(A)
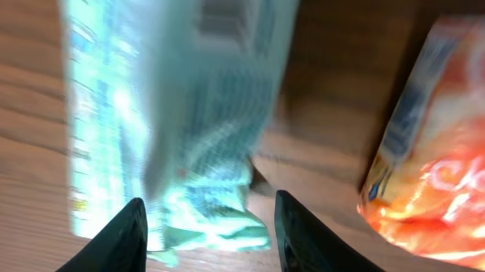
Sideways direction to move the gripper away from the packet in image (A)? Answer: Left
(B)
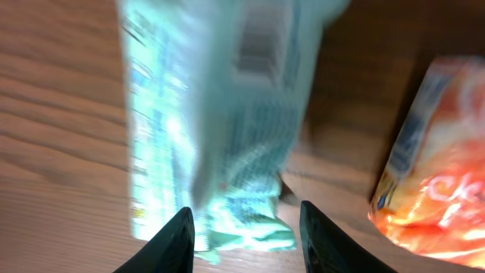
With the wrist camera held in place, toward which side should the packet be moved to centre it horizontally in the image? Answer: Left
